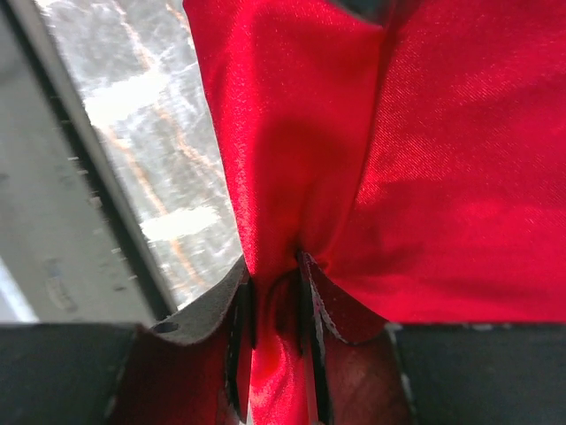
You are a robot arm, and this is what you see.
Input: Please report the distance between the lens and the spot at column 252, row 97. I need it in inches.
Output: 4.2
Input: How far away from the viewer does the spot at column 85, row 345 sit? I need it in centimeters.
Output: 3.3
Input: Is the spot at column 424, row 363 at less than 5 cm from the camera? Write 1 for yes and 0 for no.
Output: 1
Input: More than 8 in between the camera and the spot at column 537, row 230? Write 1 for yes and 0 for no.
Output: 0
